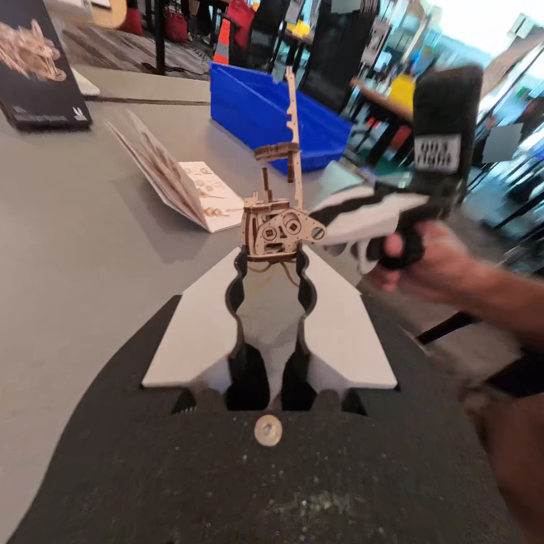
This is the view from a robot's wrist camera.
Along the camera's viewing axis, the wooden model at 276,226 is 0.138 metres out.
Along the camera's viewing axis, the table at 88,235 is 0.247 metres out.
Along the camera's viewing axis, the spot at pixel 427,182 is 0.214 metres out.
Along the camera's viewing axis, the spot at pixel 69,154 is 0.318 metres out.
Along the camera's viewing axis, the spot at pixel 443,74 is 0.174 metres out.
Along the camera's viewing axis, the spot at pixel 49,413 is 0.152 metres out.
